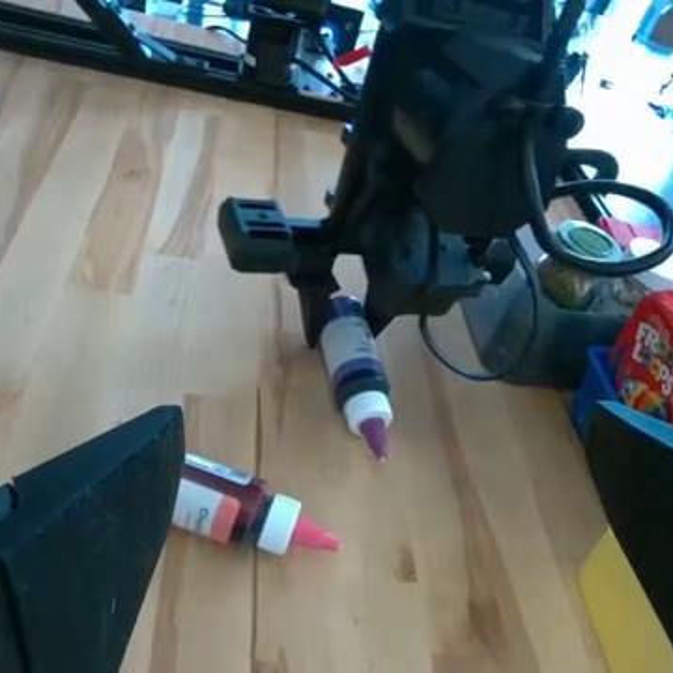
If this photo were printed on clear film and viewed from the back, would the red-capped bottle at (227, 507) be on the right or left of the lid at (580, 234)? Right.
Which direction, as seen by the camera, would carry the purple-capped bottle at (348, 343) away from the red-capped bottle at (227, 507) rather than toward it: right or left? Right.
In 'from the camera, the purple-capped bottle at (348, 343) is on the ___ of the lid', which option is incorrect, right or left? Right.
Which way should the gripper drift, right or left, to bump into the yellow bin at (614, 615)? Right.
